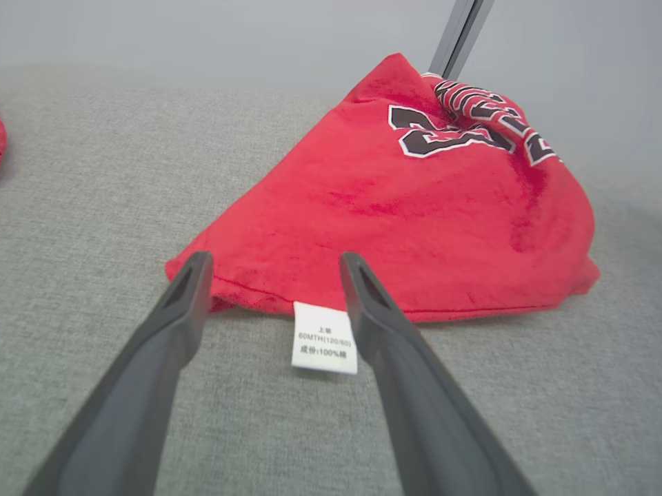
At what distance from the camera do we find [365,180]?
22.8 centimetres

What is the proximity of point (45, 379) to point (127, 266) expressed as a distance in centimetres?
5.8

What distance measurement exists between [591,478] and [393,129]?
24.3cm

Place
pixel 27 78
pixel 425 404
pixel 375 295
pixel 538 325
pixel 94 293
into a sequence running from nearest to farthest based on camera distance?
pixel 425 404
pixel 375 295
pixel 94 293
pixel 538 325
pixel 27 78

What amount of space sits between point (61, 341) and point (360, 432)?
12.6 centimetres

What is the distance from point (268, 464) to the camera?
12.0 cm

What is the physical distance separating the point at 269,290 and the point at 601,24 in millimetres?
794

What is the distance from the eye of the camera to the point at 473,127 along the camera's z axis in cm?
27.1

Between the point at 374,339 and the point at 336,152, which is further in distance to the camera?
the point at 336,152

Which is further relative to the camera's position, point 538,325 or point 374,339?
point 538,325

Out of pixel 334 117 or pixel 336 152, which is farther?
pixel 334 117

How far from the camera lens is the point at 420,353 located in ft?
0.24

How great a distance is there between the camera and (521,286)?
0.19 m

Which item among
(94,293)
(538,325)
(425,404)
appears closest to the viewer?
(425,404)

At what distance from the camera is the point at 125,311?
0.14 meters

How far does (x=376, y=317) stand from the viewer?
8.1cm

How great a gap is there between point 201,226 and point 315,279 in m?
0.07

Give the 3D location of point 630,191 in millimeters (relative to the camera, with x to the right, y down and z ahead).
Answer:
(279, -53, 339)

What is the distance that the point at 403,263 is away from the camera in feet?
0.63

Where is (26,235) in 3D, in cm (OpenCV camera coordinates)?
(-15.6, -0.6, 15.2)

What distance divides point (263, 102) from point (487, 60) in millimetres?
530

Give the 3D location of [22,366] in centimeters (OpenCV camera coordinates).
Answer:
(-12.0, 4.7, 11.5)

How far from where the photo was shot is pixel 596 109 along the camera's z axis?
71.7 cm
